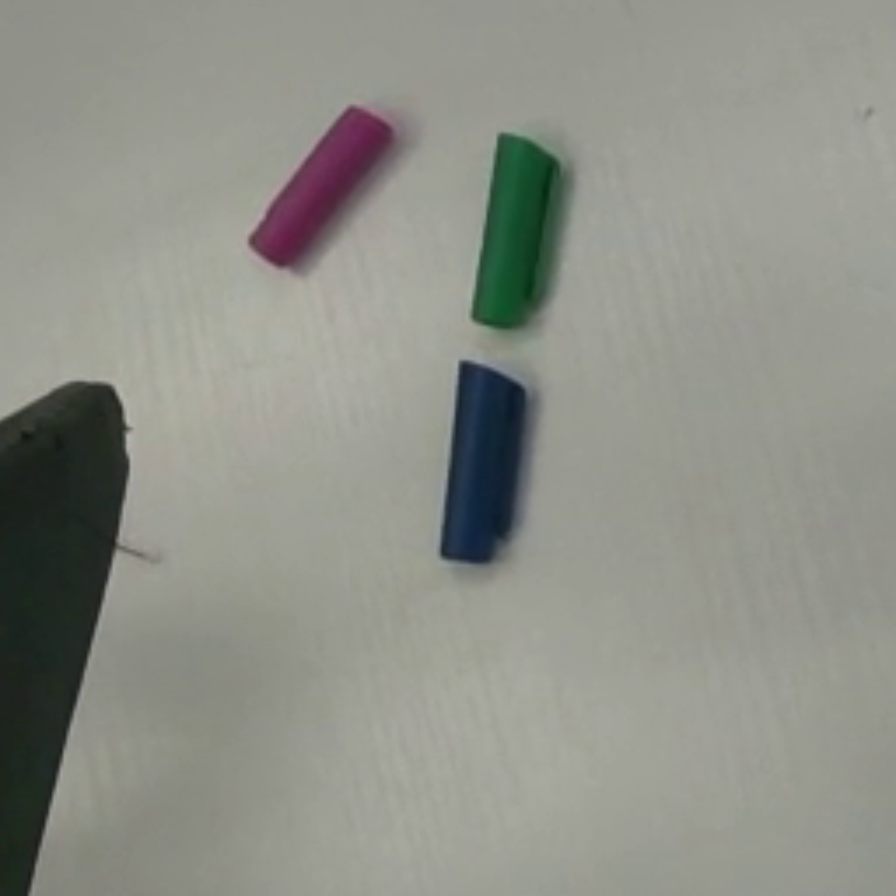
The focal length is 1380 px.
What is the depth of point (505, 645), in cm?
28.3
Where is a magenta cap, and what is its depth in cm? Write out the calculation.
Location: (344, 159)
Edges: (263, 258), (377, 116)
Size in pixels = √((377 - 263)² + (258 - 116)²) = 182 px
Real size ≈ 4.2 cm
Depth = focal length × real size / size in pixels = 1380 × 4.2 / 182 = 31.8 cm
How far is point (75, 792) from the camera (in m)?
0.306
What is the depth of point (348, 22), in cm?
33.1
